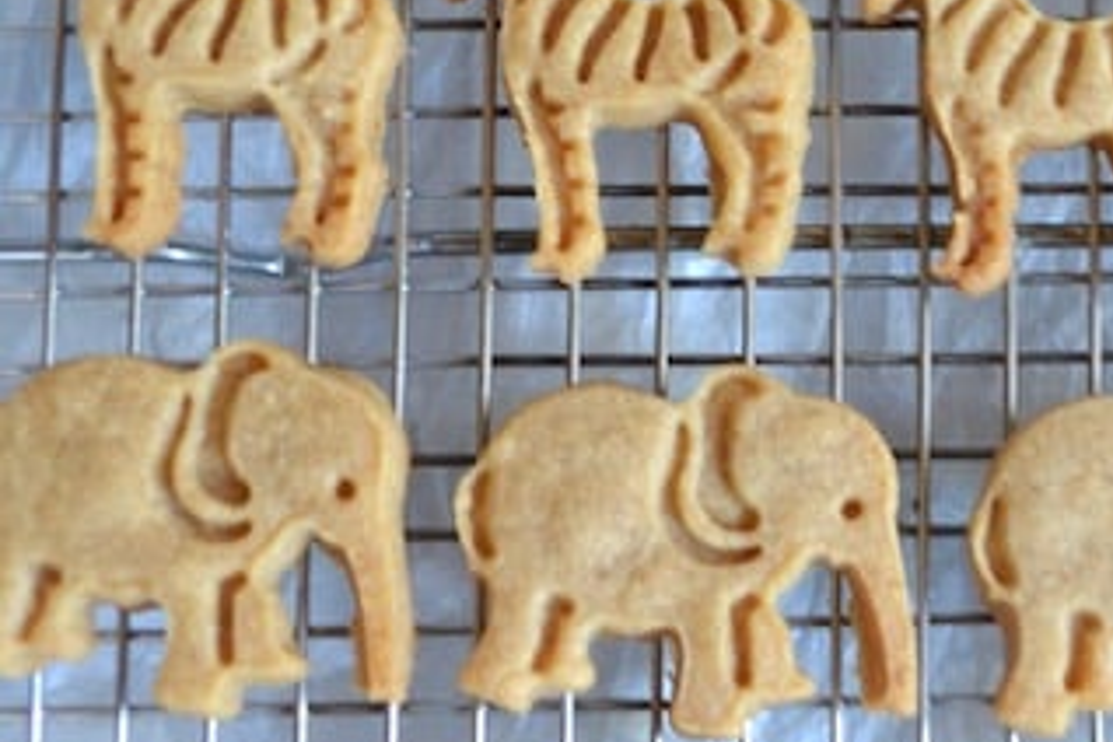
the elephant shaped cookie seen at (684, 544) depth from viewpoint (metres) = 0.393
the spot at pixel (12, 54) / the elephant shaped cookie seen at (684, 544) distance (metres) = 0.098
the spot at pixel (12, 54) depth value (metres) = 0.424
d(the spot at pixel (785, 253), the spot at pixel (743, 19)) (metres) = 0.025
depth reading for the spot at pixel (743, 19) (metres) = 0.400
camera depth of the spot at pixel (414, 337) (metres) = 0.425
